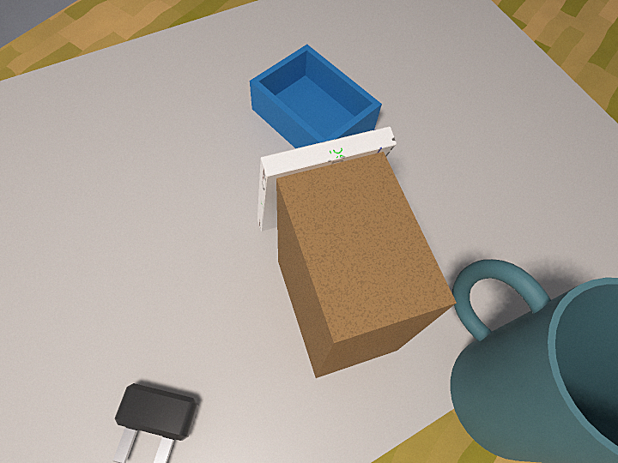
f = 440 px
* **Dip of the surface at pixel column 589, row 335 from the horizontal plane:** 90°
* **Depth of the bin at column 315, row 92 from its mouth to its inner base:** 27 millimetres
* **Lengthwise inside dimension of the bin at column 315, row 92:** 73 millimetres
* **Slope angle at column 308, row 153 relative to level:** 14°
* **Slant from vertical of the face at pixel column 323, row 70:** 1°
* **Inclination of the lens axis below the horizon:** 64°
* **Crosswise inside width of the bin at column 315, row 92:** 51 millimetres
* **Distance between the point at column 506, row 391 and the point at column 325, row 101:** 256 millimetres
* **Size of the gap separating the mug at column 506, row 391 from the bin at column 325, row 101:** 128 millimetres
